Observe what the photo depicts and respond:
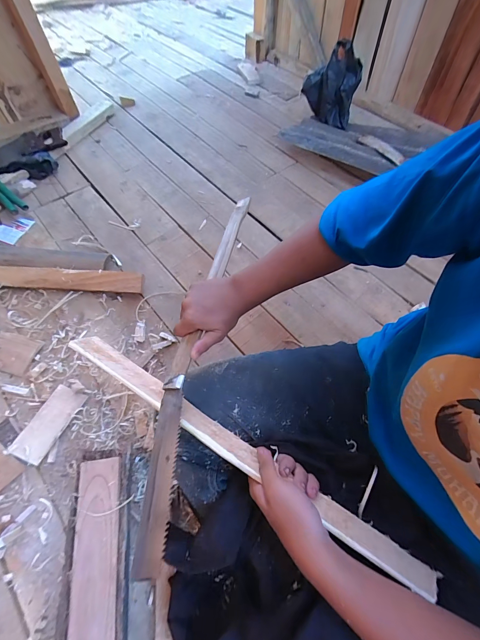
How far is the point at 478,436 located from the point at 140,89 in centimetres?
165.8

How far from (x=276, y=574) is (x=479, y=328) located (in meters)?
0.34

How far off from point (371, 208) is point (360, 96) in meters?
1.18

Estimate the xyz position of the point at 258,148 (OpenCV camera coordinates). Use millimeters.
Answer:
(63, -590, 1061)

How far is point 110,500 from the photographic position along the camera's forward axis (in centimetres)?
46.4

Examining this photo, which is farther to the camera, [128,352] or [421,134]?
[421,134]

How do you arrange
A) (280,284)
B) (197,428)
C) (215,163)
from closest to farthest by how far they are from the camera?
(197,428), (280,284), (215,163)

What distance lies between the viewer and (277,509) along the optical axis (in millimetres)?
306

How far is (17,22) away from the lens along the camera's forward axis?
1.00 metres

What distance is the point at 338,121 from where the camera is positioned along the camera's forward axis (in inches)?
41.91

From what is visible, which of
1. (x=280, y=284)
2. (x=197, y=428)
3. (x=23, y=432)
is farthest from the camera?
(x=23, y=432)

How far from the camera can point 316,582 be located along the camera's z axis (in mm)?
276

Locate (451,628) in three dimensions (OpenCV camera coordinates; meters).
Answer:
(0.183, 0.267, 0.250)

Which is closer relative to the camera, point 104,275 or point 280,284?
point 280,284

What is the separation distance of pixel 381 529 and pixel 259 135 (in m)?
1.19

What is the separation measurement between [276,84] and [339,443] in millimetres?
1444

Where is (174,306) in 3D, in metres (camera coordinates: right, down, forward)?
(-0.157, -0.032, 0.726)

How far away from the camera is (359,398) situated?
42.7 cm

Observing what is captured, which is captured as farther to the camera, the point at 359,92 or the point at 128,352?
the point at 359,92

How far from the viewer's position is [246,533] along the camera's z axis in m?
0.36

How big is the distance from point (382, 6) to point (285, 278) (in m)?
1.34

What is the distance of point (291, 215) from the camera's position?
2.835 feet

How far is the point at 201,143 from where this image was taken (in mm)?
1075
